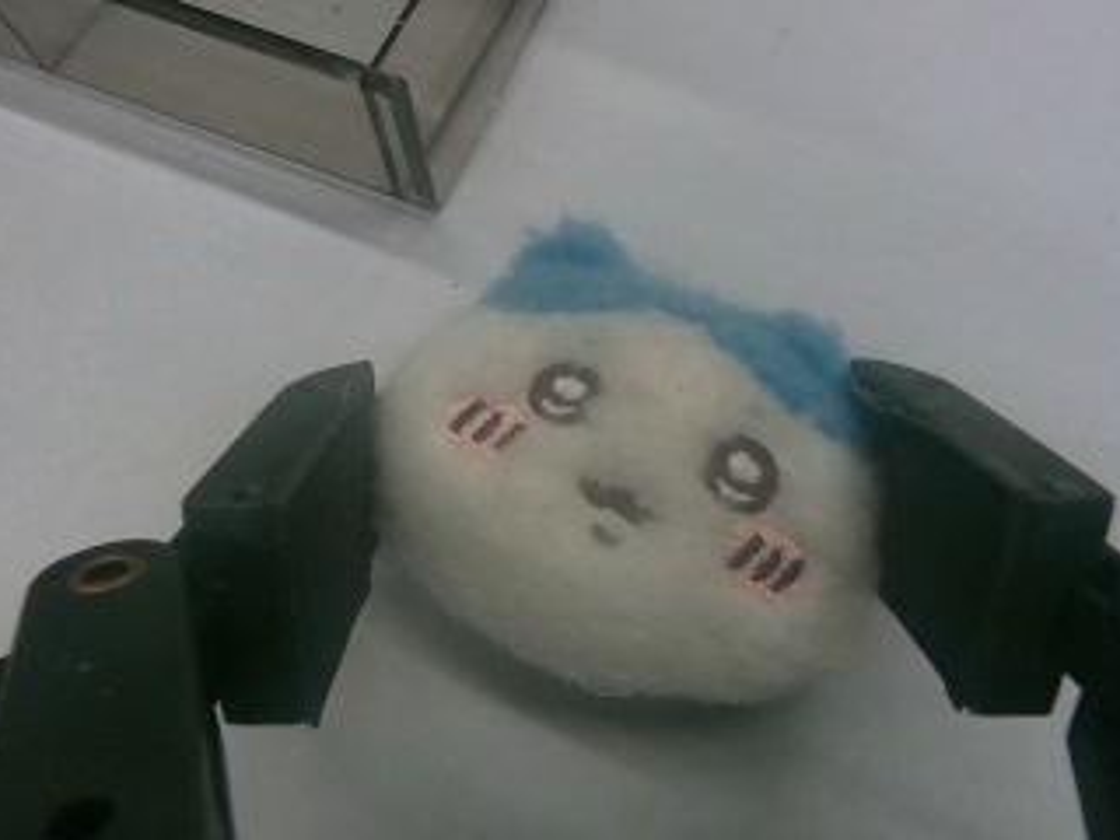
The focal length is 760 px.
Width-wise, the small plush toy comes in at 5.6 cm.
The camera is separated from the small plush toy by 7.2 cm.
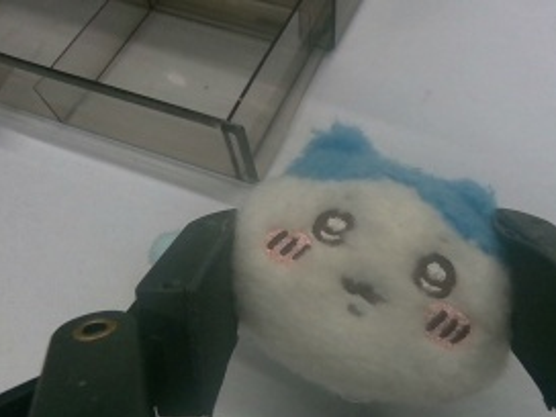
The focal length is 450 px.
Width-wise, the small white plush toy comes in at 5.3 cm.
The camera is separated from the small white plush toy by 7.0 cm.
